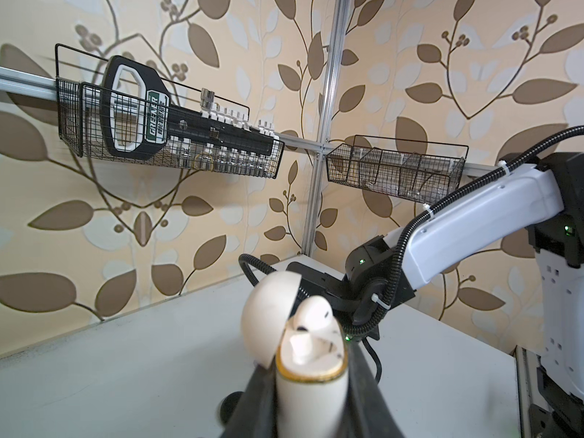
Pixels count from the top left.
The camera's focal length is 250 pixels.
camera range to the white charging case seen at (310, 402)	0.066 m.
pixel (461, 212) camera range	0.257 m.
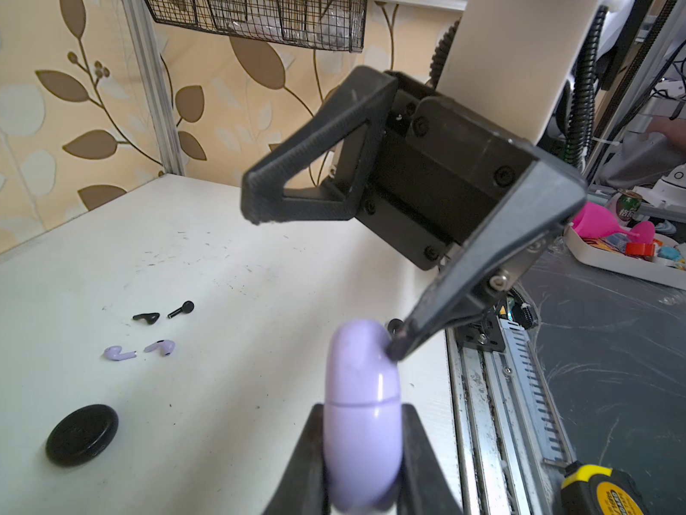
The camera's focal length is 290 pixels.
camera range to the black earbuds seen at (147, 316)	0.402 m.
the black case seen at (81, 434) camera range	0.280 m.
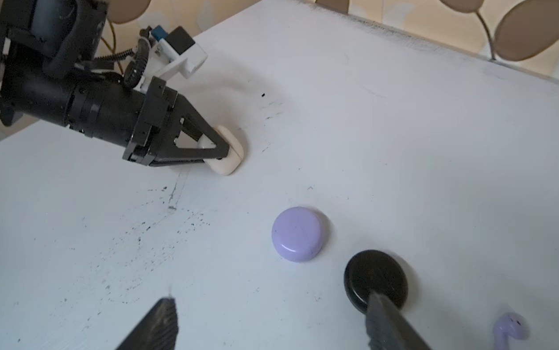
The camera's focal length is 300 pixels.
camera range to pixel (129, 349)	0.071 m.
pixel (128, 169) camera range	0.394 m.
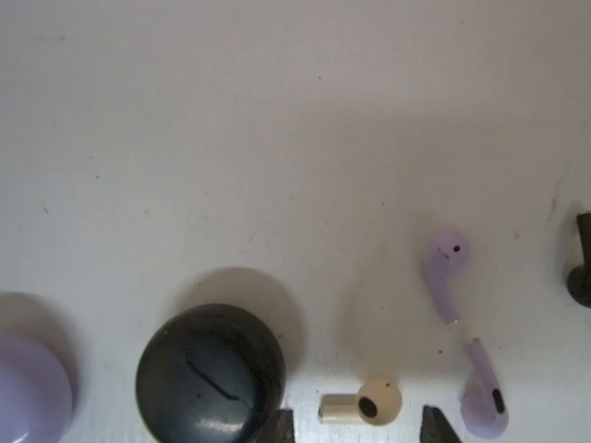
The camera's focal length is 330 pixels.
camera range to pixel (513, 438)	0.110 m.
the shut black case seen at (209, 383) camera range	0.111 m.
